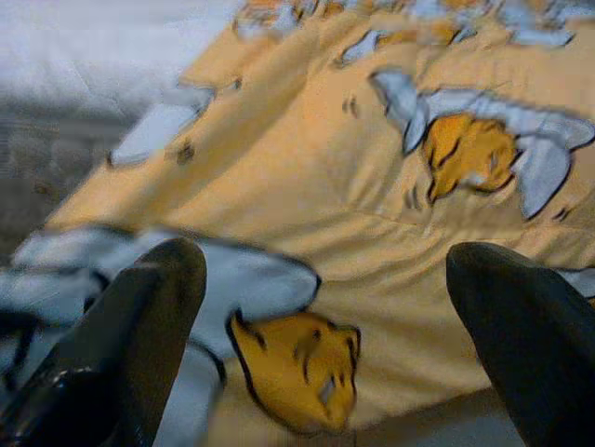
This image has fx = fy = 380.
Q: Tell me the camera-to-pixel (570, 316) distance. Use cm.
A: 6.5 centimetres
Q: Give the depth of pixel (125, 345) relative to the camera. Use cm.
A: 6.1 centimetres
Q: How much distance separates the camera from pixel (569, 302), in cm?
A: 6.8 centimetres
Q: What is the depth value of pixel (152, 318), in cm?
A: 7.0 centimetres
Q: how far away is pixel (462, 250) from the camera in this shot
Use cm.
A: 10.2 centimetres
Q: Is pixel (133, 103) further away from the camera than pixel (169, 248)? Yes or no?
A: yes
